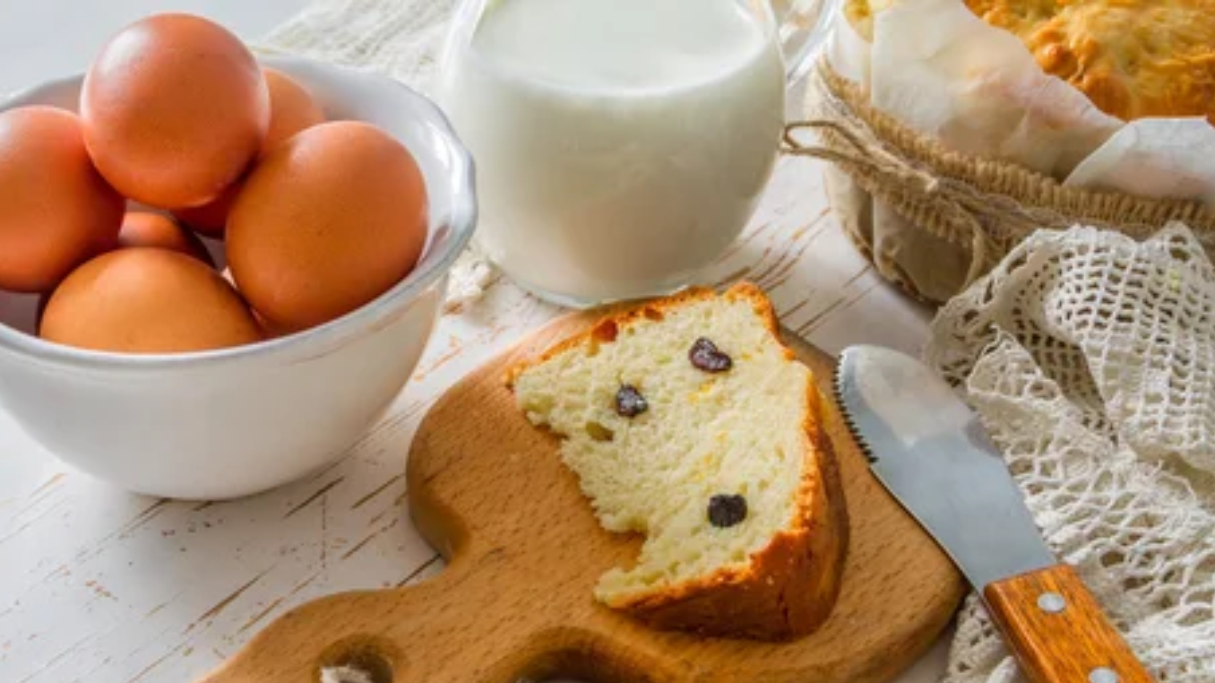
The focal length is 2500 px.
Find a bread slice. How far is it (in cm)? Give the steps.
Location: (700, 461)
Edge pixels: (619, 313), (797, 633)
Size in the image = sqrt((797 - 619)^2 + (633 - 313)^2) = 366 px
Physical size: about 9.1 cm
Distance = focal length * physical size / size in the image = 2500 * 9.1 / 366 = 62.2 cm
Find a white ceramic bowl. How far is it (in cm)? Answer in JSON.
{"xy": [227, 385], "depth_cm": 58.2}
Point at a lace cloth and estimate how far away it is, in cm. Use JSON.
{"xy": [1127, 528], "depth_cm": 61.1}
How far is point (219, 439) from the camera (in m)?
0.598
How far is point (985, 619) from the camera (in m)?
0.598
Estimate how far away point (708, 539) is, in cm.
60.0
